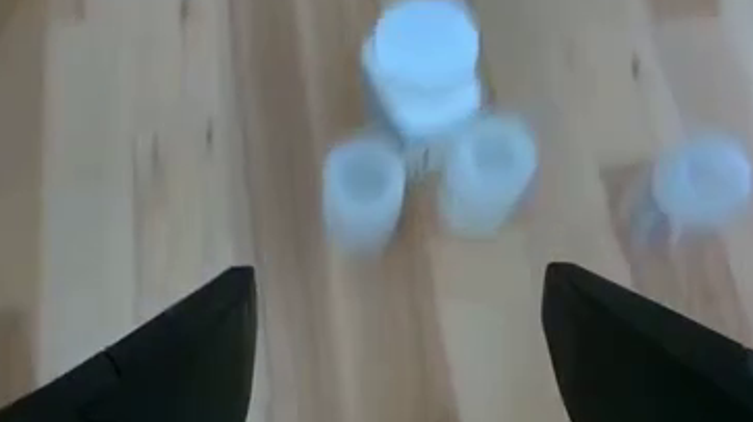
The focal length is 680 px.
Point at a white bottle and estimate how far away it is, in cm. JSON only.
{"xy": [421, 48], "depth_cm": 24.7}
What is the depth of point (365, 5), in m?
0.35
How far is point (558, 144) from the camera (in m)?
0.32
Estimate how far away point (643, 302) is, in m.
0.09
